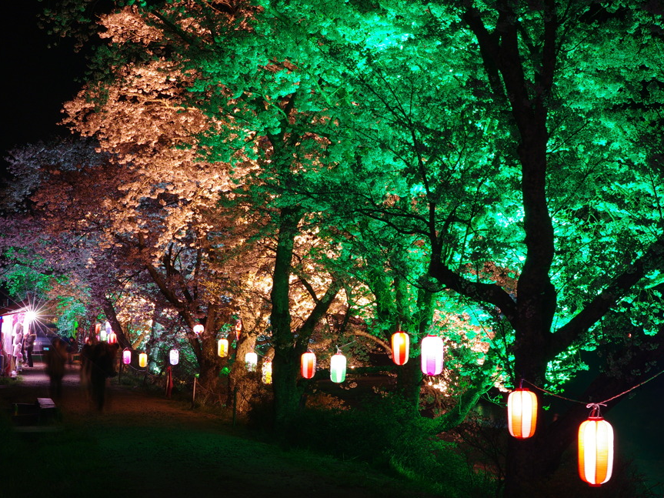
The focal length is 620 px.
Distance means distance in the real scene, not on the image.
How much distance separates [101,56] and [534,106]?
11414 millimetres

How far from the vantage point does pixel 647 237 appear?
10463mm

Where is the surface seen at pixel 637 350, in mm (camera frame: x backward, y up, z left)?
(-8365, -1356, -4077)

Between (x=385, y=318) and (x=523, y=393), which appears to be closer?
(x=523, y=393)

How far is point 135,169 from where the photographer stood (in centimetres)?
2487

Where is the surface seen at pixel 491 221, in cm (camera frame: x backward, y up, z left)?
(-1248, 55, -318)

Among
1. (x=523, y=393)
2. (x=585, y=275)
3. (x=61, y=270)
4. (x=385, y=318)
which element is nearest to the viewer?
(x=523, y=393)

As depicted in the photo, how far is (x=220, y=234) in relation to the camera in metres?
22.8

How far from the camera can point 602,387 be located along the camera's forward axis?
8.46 m

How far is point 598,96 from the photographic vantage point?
1098cm

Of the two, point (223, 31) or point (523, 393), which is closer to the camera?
point (523, 393)

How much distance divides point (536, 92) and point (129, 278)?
22.2 metres

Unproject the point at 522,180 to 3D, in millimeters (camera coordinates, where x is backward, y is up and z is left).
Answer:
(-8972, 981, -2733)

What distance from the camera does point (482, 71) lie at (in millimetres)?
10981

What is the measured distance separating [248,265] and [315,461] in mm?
9375

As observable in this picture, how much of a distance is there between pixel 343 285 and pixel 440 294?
3585 mm

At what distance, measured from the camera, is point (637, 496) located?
867 cm

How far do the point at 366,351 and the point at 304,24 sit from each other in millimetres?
13062

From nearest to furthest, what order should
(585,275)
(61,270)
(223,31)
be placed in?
(585,275) < (223,31) < (61,270)

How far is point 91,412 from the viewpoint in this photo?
62.4 feet

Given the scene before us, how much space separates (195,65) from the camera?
14.4 m

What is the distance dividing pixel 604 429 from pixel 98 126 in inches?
755

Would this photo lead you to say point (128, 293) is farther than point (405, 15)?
Yes
